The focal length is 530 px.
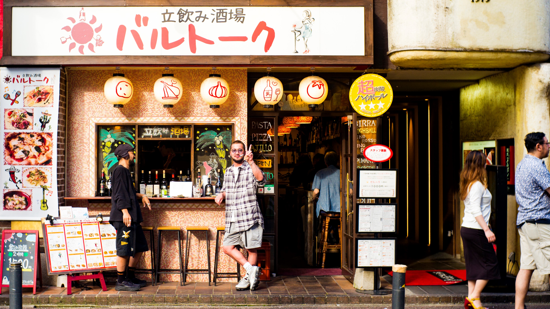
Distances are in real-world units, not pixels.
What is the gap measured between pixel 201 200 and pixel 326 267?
9.25ft

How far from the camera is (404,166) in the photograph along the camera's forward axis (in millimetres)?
12216

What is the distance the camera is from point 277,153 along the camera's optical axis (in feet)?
29.1

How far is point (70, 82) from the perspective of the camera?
823cm

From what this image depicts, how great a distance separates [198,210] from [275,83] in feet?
7.59

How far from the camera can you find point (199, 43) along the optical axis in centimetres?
793

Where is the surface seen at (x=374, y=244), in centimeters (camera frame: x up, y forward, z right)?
(-132, 793, 144)

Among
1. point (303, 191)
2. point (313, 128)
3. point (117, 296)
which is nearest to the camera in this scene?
point (117, 296)

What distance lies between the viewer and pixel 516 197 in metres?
6.96

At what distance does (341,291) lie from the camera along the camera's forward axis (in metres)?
7.85

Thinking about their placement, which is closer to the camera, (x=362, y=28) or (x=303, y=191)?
(x=362, y=28)

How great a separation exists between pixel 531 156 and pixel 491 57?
1984 millimetres

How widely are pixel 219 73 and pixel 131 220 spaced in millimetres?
2685

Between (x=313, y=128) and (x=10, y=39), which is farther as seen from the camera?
(x=313, y=128)

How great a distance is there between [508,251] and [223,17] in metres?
5.80

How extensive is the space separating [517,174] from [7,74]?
23.6 ft

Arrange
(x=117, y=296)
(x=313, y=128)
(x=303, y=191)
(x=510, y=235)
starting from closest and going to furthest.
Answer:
(x=117, y=296)
(x=510, y=235)
(x=303, y=191)
(x=313, y=128)

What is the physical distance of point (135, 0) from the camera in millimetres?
7845

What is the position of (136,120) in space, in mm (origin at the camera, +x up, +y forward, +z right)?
(547, 8309, -2200)

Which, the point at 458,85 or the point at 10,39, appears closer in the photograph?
the point at 10,39

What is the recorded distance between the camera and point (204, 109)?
843cm

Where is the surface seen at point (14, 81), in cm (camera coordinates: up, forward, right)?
(111, 778, -394)

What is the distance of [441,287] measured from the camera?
825 centimetres
